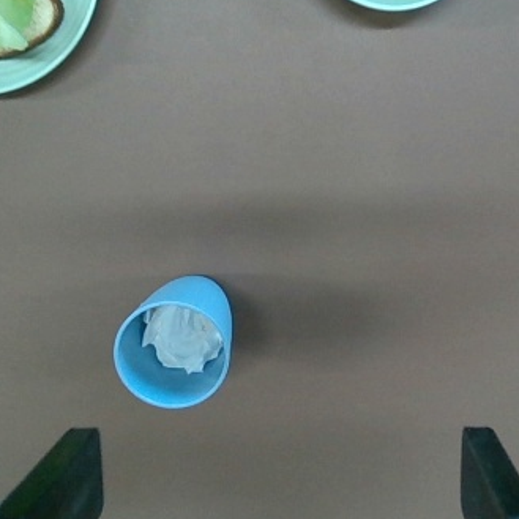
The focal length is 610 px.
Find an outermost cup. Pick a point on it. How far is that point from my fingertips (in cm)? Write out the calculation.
Where the fingertips would meet: pixel (283, 441), depth ≈ 16.4 cm
Outermost cup: pixel (168, 388), depth ≈ 45.0 cm
Ahead = object depth - fingertip depth = 45.0 - 16.4 = 28.6 cm
Right of the fingertips ≈ -10.3 cm
Down from the fingertips ≈ 6.9 cm
Total distance = sqrt(ahead^2 + right^2 + down^2) = sqrt(28.6^2 + (-10.3)^2 + 6.9^2) = 31.2 cm
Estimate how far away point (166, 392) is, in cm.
44.6
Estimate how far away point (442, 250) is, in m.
0.521
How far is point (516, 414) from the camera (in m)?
0.554
